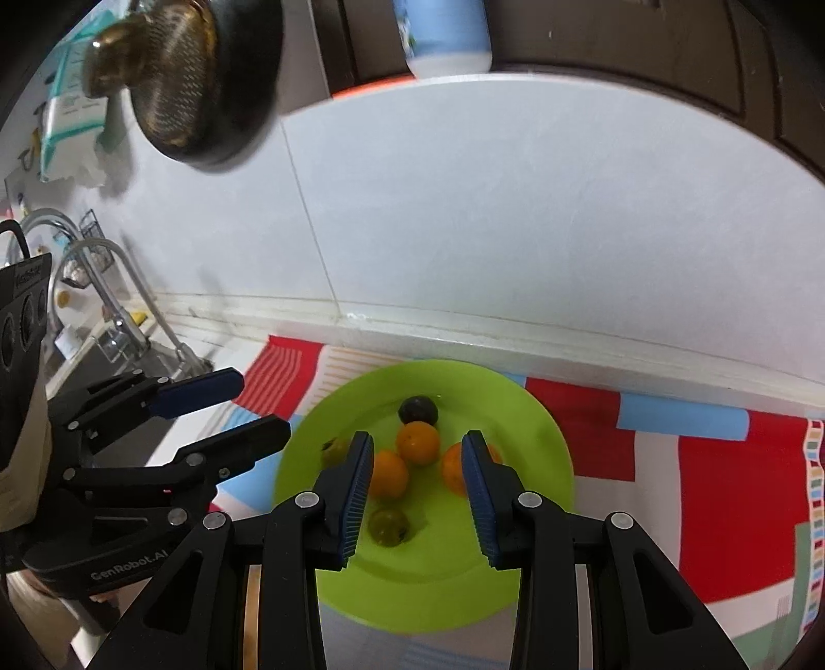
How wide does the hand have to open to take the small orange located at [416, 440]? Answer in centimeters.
Approximately 3.1 centimeters.

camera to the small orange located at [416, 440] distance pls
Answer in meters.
0.215 meters, roughly.

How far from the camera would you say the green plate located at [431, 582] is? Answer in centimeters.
That's 16.4 centimeters.

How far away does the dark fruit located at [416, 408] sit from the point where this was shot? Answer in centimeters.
Close to 24.0 centimeters.

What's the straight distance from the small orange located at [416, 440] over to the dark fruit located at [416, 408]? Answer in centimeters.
3.2 centimeters or so.

